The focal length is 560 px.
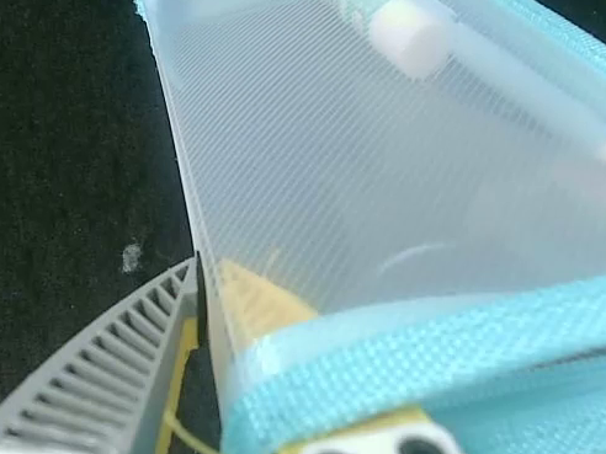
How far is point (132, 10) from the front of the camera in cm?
24.9

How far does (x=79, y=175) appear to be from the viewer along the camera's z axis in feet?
0.800

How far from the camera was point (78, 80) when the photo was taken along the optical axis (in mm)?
246

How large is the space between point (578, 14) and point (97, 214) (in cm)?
23.0

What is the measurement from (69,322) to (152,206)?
62 mm

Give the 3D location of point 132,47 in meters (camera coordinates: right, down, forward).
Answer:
(-0.078, -0.082, 0.248)

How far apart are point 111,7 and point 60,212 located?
9.7 centimetres

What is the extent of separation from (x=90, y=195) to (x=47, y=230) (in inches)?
0.96

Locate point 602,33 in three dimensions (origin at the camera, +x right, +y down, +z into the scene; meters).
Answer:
(0.131, -0.085, 0.250)

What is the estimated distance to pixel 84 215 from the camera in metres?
0.243

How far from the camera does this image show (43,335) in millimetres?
241

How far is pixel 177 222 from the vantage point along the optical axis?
0.245 metres

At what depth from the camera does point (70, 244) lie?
9.54 inches

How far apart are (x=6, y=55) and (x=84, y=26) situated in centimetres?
3.8

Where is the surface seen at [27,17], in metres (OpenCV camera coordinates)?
(-0.127, -0.097, 0.247)

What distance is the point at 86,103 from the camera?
246mm

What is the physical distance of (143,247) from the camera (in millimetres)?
244

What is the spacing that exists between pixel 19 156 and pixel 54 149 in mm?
16
